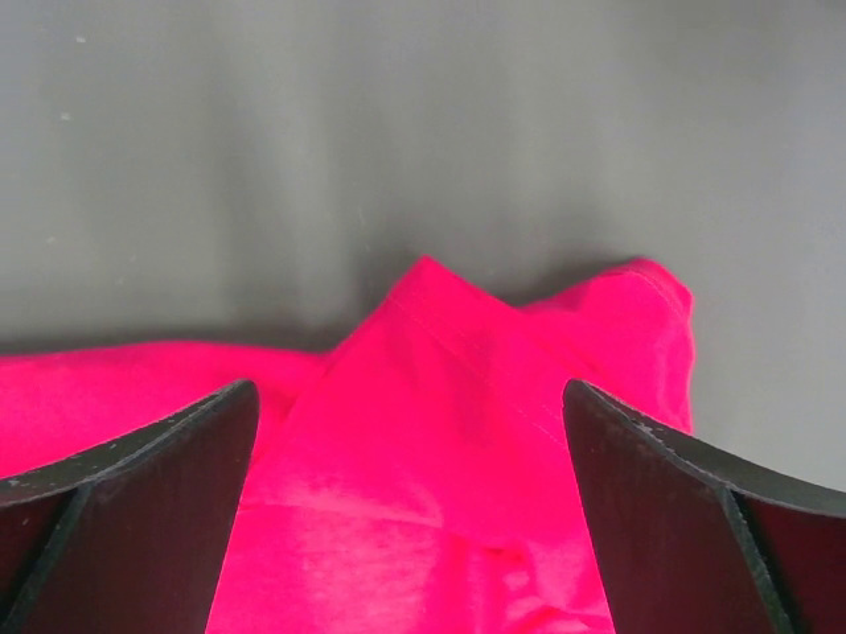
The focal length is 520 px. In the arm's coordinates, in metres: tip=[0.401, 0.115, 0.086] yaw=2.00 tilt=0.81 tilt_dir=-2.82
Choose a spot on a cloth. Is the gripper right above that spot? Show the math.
Cloth: at (410, 507)
Going straight down, the gripper lands at: (395, 363)
Error right in the picture: about 0.005 m
Error up in the picture: about -0.055 m
Picture right, in the arm's axes = (cos(yaw), sin(yaw)) = (cos(2.00), sin(2.00)) = (-0.416, 0.909)
Picture up, in the arm's axes = (-sin(yaw), cos(yaw)) = (-0.909, -0.416)
Move = error right * picture right + error up * picture up = 0.005 * (-0.416, 0.909) + (-0.055) * (-0.909, -0.416) = (0.048, 0.027) m
Target = tip + move = (0.401, 0.115) + (0.048, 0.027) = (0.449, 0.142) m
Length of the move = sqrt(0.048^2 + 0.027^2) = 0.055 m
Lined up (within 0.02 m)? 0.055 >= 0.02, so no
